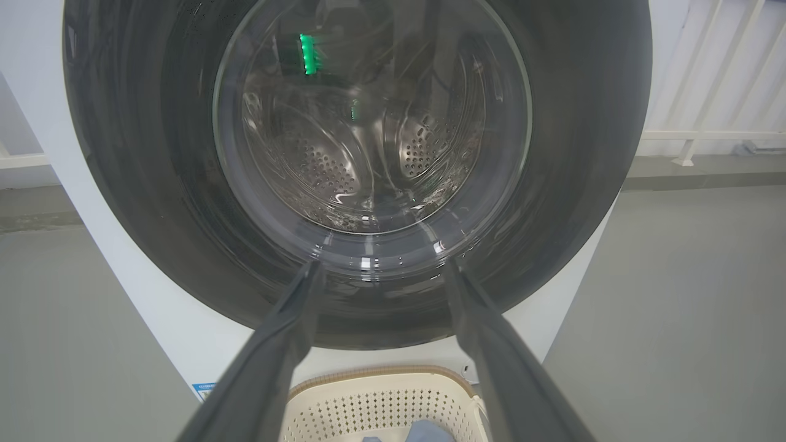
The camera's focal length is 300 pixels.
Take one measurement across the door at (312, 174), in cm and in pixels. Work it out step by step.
True size ~ 46.3 cm
Opposite edges: (92, 174), (626, 174)
Apparent size = 626 - 92 = 534 px
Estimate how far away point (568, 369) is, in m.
0.568
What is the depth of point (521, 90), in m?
0.261
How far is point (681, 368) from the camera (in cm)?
56.0
